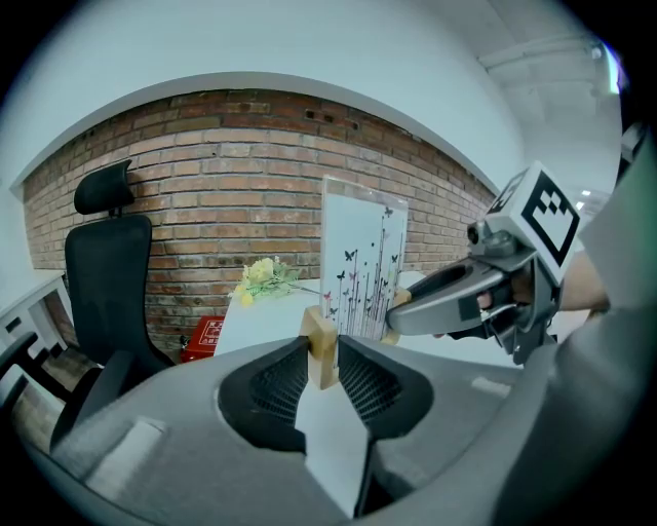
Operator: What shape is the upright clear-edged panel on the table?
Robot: It is a flat, upright rectangle.
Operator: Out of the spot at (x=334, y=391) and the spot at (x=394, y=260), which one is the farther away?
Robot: The spot at (x=334, y=391)
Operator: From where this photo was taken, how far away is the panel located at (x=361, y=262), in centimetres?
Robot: 11.5 cm
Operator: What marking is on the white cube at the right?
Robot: It has a black square outline with a blocky, pixel-like white and black pattern inside.
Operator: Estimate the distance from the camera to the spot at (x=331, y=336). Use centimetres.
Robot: 10.5 cm
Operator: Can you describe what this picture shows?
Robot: Two gripper devices are at a white table with a decorated upright panel and yellow flowers on it, with a black office chair to the left and a brick wall behind.
